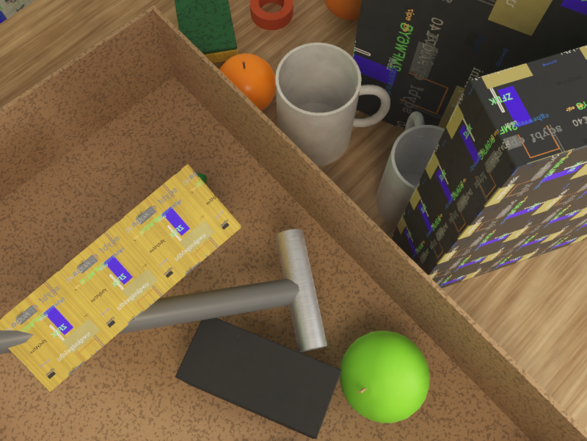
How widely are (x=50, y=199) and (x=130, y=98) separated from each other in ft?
0.483

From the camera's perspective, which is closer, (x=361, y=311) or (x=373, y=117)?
(x=361, y=311)

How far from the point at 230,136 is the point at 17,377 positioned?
0.341 m

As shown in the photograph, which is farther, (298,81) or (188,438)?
(298,81)

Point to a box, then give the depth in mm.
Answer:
(504, 173), 335 mm

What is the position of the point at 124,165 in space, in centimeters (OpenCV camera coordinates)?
(-19.4, -6.3, 66.8)

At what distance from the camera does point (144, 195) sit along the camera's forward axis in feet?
2.148

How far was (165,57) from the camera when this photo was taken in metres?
0.673

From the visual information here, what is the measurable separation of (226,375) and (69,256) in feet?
0.793

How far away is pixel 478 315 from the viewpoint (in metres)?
0.611

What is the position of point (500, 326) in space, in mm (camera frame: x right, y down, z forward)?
(215, 111, 607)

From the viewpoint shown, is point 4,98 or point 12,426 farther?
point 4,98

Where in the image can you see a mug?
(320, 91)

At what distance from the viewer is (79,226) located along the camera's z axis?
25.26 inches

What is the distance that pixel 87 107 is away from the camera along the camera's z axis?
2.103ft

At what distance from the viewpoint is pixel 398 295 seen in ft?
1.929

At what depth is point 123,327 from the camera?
47.5 cm

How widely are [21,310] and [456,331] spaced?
14.54 inches

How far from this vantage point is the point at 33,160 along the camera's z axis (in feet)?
2.104
